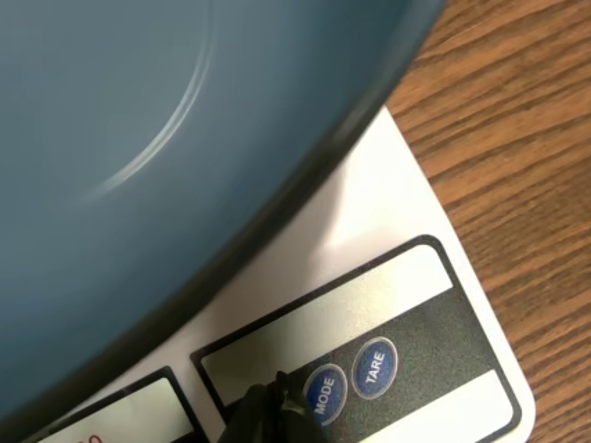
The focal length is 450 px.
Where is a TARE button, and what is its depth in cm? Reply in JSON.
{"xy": [377, 360], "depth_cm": 11.3}
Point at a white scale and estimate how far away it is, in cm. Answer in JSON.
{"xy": [379, 331], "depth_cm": 11.3}
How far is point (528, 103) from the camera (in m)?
0.140
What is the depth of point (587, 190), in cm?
13.7
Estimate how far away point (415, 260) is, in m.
0.113
